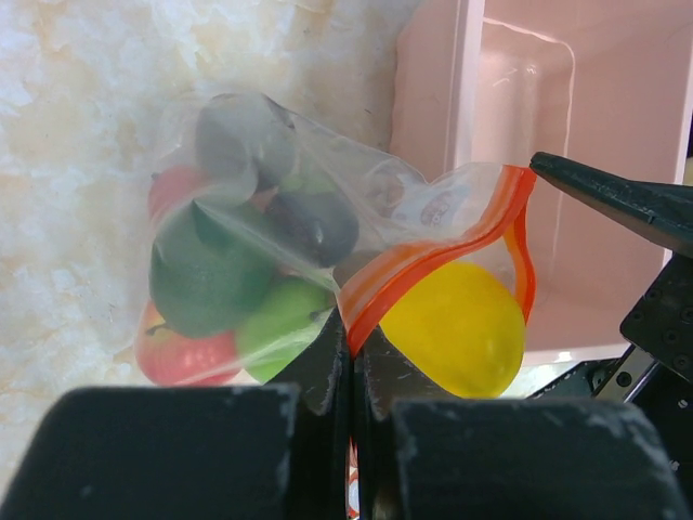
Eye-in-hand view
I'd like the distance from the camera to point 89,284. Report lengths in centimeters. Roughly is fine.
About 31 centimeters from the camera.
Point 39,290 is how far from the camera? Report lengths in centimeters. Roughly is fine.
It's about 30 centimeters away.
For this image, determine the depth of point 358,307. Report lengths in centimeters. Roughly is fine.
The camera is 12 centimeters from point 358,307.
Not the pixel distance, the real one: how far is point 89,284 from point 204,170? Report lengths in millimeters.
Estimated: 121 millimeters.
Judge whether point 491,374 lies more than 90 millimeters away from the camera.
yes
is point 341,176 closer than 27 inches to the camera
yes
